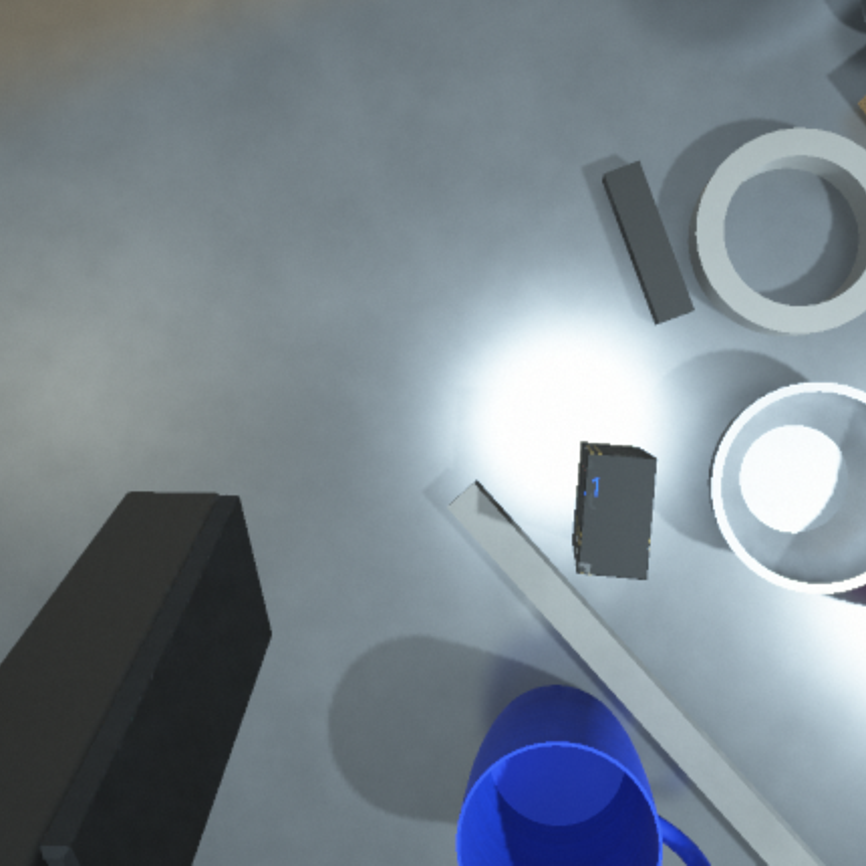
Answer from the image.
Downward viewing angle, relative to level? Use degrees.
81
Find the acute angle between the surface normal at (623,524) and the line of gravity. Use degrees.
0
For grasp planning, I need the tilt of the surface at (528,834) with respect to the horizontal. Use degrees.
80
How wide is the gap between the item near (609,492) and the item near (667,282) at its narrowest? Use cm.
7
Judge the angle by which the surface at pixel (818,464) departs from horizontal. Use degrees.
0
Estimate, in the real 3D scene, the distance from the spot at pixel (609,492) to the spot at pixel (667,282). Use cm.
12
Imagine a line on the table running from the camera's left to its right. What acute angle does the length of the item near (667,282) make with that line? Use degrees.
70
